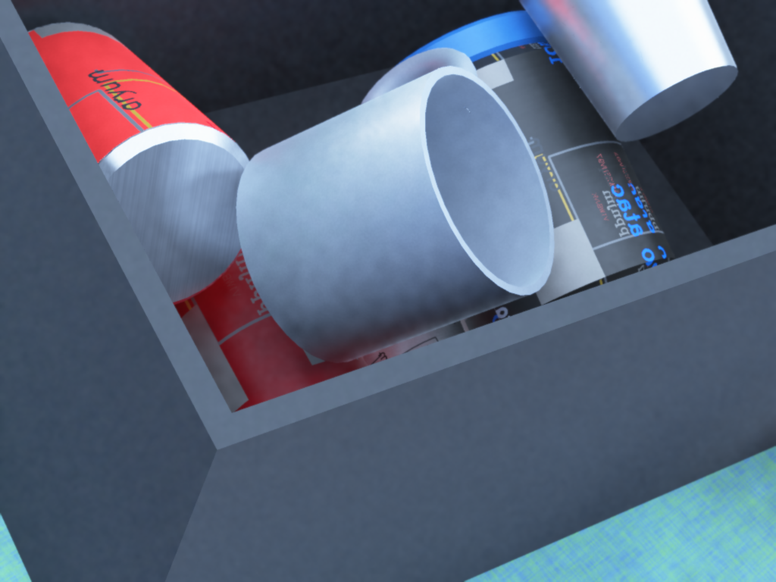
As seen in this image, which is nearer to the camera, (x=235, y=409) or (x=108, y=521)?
(x=108, y=521)

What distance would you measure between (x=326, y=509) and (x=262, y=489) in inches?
1.87

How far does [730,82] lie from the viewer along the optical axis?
2.053ft

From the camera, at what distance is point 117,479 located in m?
0.50

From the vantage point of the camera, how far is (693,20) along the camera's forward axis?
0.60 meters

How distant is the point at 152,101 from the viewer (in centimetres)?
58.7

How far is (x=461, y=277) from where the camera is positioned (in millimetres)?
548

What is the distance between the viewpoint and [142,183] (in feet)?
1.88

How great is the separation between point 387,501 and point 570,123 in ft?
0.60

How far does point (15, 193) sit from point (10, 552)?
0.18m

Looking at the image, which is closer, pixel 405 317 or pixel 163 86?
pixel 405 317

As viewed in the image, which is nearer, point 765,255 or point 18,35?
point 18,35

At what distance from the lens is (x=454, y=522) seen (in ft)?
1.93

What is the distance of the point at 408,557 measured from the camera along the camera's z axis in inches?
23.50

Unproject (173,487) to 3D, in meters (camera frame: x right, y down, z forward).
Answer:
(-0.059, 0.055, 0.456)

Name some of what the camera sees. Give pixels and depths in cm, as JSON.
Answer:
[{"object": "mug", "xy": [383, 218], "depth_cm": 54.6}]

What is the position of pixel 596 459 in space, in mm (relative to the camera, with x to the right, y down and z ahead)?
(78, 63, 615)

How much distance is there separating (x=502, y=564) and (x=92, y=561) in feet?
0.66
